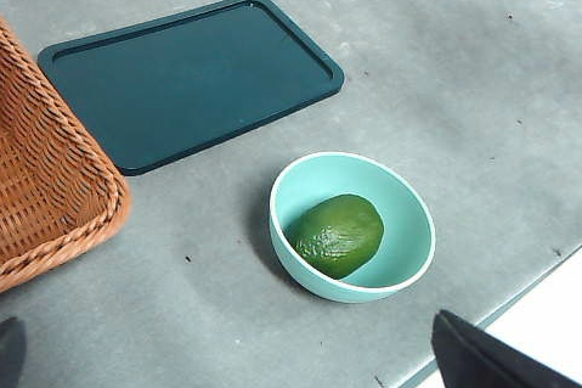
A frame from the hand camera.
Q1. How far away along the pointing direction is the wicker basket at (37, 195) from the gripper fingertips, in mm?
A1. 278mm

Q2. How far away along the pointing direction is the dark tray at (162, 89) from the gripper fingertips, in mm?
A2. 407mm

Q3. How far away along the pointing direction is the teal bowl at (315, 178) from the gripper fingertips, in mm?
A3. 306mm

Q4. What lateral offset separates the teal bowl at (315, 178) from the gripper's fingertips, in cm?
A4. right 6.5cm

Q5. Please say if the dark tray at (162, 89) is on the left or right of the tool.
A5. left

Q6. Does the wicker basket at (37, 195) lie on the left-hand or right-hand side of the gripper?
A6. left

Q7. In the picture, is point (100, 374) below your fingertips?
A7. yes

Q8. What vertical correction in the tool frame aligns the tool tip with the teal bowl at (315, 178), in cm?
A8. down 6.7cm

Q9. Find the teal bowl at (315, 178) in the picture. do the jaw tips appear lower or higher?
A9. lower

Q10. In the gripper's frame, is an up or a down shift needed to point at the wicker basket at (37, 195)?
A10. down

